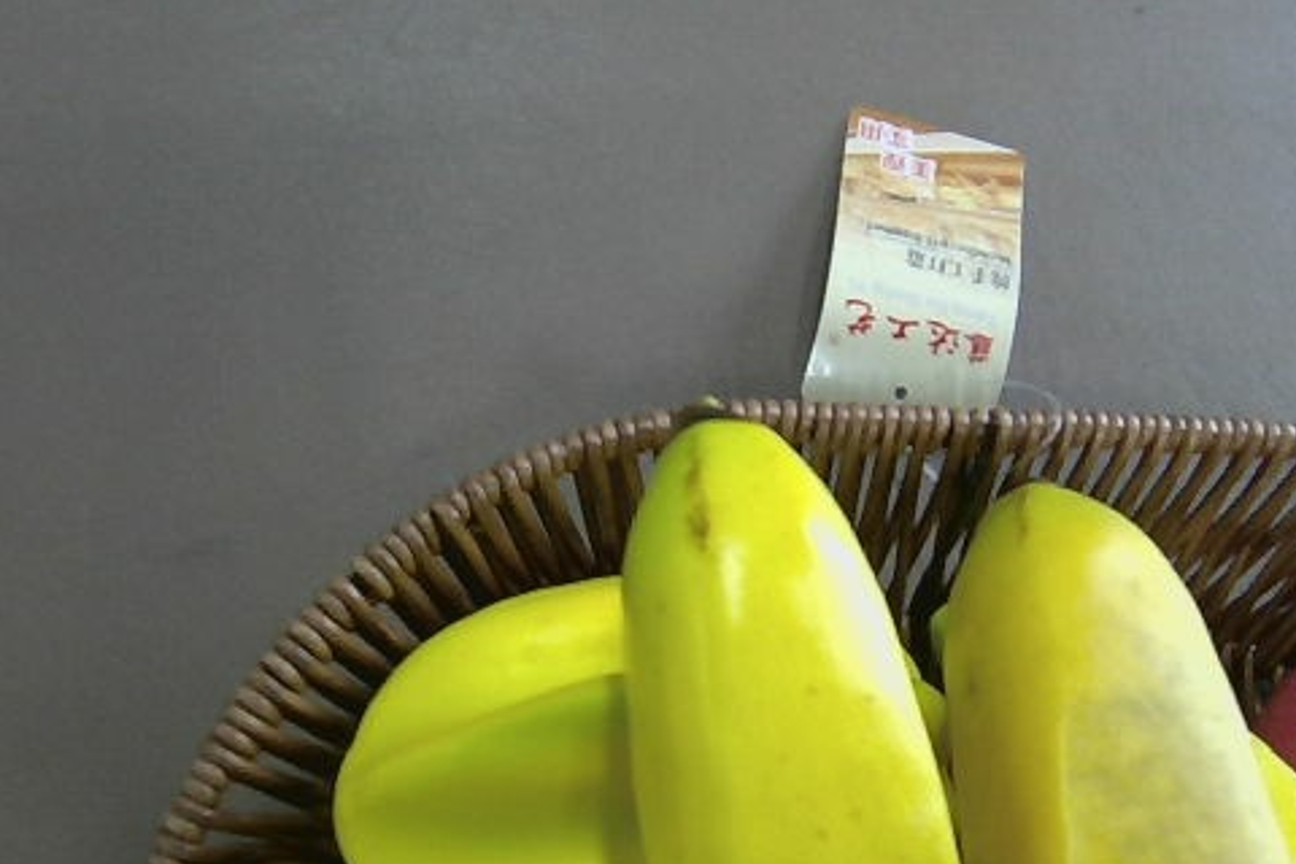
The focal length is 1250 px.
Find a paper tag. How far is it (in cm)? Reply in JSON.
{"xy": [916, 319], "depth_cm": 26.7}
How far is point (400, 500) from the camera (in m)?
0.256
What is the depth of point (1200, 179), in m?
0.294
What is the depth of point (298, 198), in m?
0.261
